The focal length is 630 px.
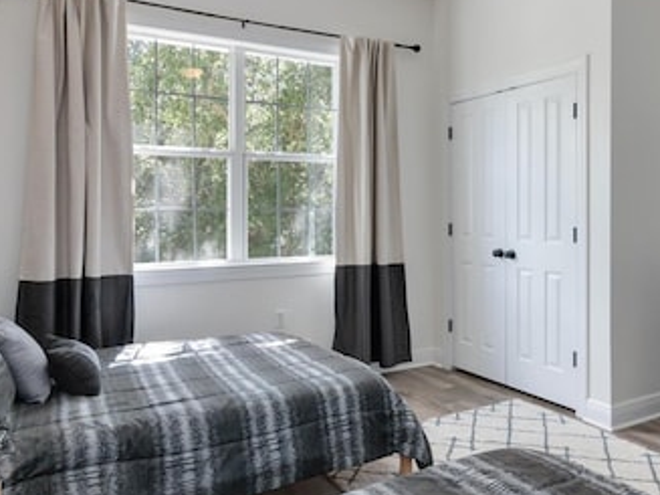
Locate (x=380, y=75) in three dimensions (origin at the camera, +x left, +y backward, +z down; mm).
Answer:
(-377, -4533, -1243)

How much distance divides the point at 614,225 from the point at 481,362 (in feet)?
4.99

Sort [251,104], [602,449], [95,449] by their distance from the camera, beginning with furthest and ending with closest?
[251,104], [602,449], [95,449]

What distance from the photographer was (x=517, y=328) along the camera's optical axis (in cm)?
420

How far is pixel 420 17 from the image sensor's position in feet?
15.8

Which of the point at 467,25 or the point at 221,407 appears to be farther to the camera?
the point at 467,25

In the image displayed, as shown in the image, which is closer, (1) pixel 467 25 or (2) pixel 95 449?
(2) pixel 95 449

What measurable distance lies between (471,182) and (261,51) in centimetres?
174

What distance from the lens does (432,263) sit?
494cm

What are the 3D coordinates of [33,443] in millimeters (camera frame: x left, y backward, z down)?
(971, -2164, 646)

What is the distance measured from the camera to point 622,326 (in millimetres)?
3541

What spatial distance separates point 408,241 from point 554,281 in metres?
1.25

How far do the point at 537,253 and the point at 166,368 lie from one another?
2.41 meters

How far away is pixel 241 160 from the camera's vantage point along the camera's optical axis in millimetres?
4226

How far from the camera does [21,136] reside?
362cm

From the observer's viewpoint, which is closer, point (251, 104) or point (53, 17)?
point (53, 17)

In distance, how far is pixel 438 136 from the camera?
4.86m

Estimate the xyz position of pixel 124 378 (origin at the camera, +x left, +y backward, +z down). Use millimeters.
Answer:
(893, -2845, 575)

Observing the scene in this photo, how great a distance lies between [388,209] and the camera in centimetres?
457

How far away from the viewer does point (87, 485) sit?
2.18 metres

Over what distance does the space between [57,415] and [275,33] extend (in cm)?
283

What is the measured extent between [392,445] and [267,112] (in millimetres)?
2511

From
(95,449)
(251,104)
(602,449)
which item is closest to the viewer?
(95,449)
